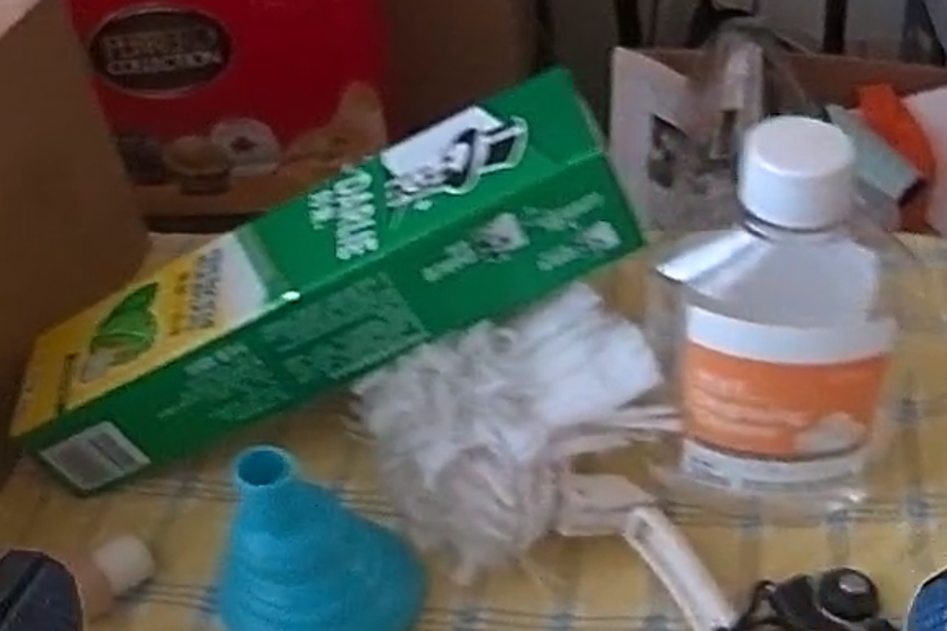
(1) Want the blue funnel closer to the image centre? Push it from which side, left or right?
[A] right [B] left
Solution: B
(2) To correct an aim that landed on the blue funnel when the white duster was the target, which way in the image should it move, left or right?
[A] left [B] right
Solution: B
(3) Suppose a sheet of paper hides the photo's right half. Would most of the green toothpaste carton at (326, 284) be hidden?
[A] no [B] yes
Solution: A
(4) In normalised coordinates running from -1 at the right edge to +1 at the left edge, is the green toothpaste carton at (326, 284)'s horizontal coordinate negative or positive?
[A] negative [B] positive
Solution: B
